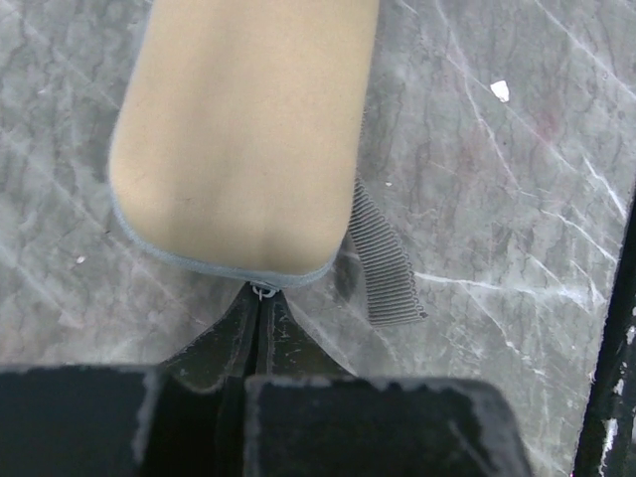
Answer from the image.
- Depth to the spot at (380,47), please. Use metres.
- 0.183 metres.
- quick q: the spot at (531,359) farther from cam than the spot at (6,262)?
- yes
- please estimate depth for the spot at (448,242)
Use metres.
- About 0.178 metres from the camera.
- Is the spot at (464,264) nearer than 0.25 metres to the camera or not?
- yes
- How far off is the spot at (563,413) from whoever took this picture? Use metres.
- That's 0.179 metres.
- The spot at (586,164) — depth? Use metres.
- I'd say 0.198 metres.
